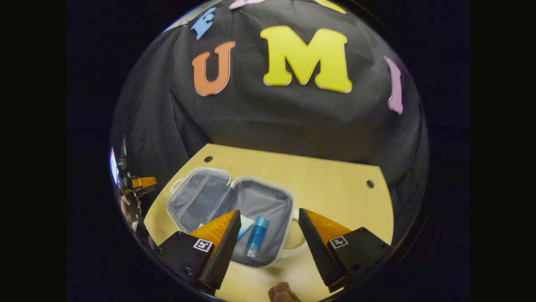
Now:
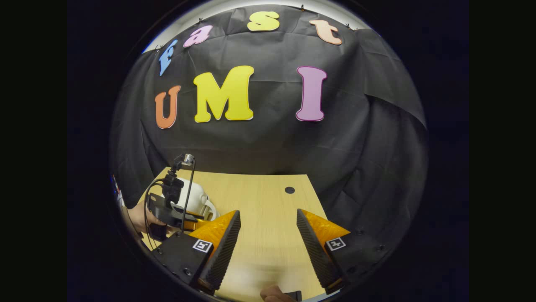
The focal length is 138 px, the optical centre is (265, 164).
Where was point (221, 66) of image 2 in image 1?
[302, 24]
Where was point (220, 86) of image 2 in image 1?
[306, 43]
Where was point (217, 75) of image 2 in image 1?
[298, 31]
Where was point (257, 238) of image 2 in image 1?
hidden
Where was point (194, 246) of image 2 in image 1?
on the gripper
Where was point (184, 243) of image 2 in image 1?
on the gripper
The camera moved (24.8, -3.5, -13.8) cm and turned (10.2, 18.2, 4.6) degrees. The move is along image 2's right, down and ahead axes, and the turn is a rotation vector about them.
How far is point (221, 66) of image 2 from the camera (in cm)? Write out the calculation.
Match in image 1: (302, 24)
Lens distortion: too large to triangulate
Depth by eye ≈ 51.9 cm
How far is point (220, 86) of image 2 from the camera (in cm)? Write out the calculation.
Match in image 1: (306, 43)
Lens distortion: too large to triangulate
Depth by eye ≈ 58.3 cm
